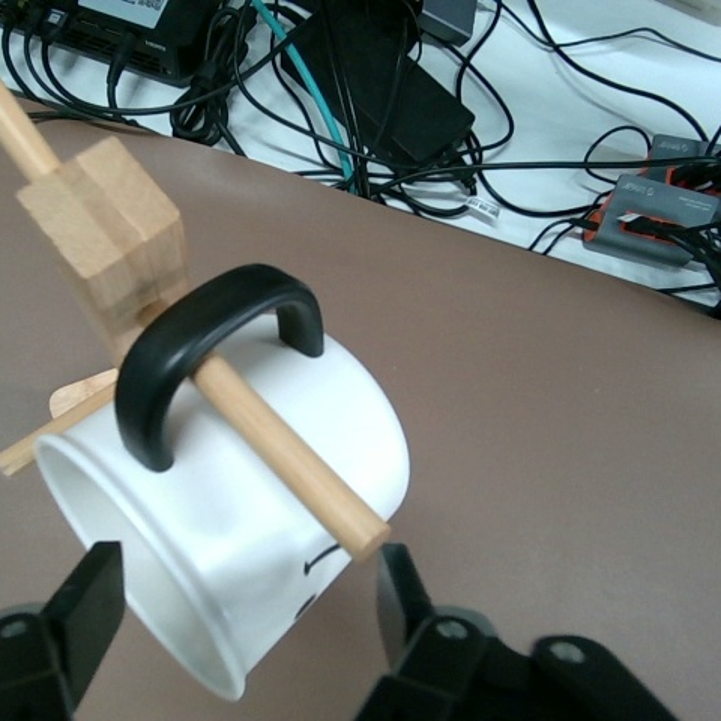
> Say the black handle at 185,329 is blown rightward. Does it drift toward the edge or the middle of the image?
The middle
> If this image were displayed mirrored, would the black handle at 185,329 show up on the left or right half?
Right
